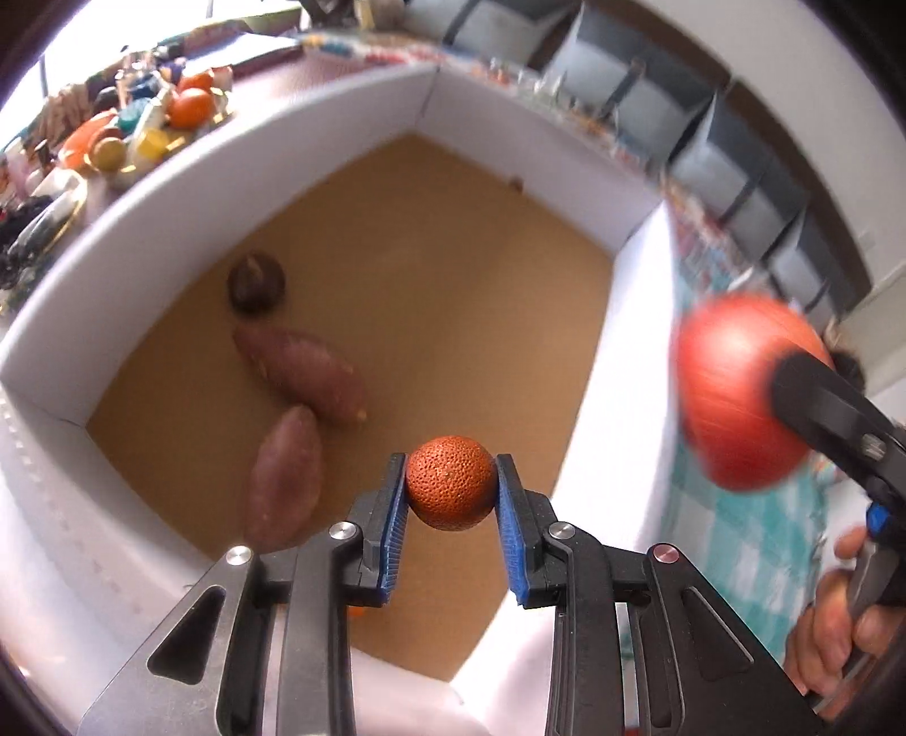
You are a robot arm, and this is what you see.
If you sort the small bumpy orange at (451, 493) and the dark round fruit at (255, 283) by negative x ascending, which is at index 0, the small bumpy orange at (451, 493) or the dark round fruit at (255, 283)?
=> The small bumpy orange
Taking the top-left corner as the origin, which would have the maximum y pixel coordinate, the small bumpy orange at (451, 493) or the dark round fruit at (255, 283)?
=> The small bumpy orange
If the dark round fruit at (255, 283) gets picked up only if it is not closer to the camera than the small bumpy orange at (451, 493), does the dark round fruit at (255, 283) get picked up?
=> Yes
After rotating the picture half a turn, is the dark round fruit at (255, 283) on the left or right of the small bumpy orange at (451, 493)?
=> Right
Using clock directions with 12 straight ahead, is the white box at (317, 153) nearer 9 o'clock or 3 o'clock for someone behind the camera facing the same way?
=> 9 o'clock
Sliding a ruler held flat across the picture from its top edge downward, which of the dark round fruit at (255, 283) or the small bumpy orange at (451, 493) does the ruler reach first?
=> The dark round fruit
